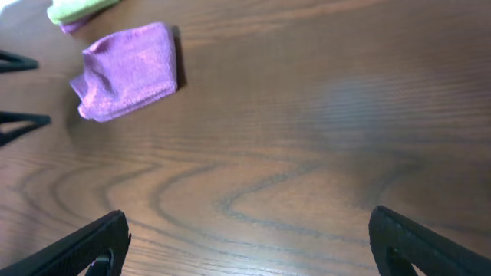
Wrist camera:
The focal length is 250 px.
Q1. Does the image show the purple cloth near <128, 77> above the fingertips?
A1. Yes

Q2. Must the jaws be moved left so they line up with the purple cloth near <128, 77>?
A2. Yes

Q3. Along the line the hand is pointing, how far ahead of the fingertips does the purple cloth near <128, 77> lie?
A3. About 0.280 m

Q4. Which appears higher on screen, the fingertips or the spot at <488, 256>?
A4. The fingertips

